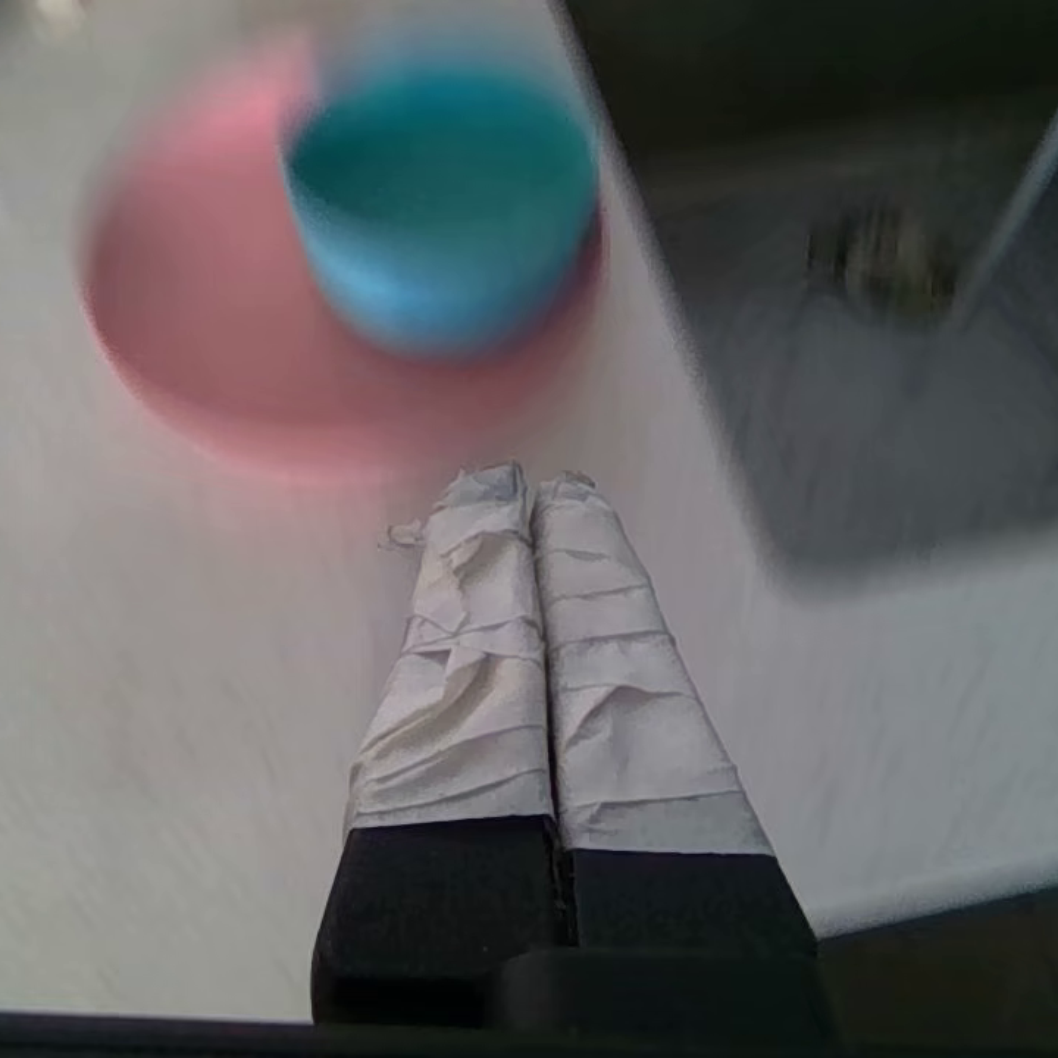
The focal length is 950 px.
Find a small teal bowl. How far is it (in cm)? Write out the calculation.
Pixel: (441, 152)
Opposite edges: (440, 59), (440, 357)
Size in pixels = 357 - 59 = 298 px
True size ~ 12.1 cm
Distance from the camera = focal length * true size / size in pixels = 950 * 12.1 / 298 = 38.6 cm
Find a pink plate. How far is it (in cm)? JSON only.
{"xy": [303, 406], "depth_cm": 35.4}
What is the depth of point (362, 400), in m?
0.357
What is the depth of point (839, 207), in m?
0.676
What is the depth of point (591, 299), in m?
0.346
